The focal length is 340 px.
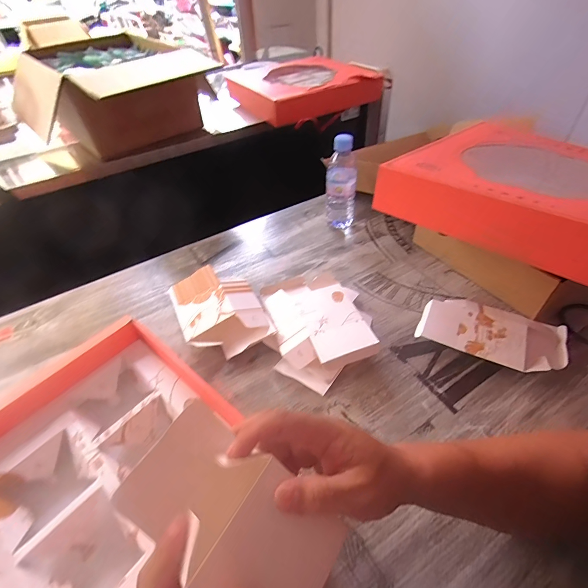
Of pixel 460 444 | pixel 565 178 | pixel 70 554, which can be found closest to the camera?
pixel 460 444

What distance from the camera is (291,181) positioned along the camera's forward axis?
0.959 meters

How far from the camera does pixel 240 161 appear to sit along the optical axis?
36.20 inches

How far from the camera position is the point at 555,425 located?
41.7 cm

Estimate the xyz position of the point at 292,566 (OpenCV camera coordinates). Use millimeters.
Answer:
(-1, 177, 221)

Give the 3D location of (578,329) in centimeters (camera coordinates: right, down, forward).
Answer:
(44.2, 5.5, 52.9)

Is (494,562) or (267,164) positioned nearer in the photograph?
(494,562)

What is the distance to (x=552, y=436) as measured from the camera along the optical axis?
0.323 metres

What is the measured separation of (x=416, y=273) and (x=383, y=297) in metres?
0.092

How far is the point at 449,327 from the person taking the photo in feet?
1.637

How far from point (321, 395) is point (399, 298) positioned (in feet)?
0.741

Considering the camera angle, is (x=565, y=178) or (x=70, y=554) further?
(x=565, y=178)

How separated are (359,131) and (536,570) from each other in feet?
4.152

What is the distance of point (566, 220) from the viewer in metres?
0.376

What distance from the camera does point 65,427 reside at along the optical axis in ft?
1.377

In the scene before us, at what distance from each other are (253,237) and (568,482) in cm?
60.0

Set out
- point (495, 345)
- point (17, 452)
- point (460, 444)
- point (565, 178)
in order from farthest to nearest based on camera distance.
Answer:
point (565, 178) > point (495, 345) > point (17, 452) > point (460, 444)

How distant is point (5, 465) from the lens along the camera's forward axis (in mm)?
387

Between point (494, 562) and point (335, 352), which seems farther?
point (335, 352)

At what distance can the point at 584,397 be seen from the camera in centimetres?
44.4

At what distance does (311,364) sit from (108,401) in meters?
0.283

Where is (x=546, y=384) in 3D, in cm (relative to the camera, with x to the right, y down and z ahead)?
(33.9, 12.1, 45.8)

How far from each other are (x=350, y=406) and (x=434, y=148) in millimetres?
456
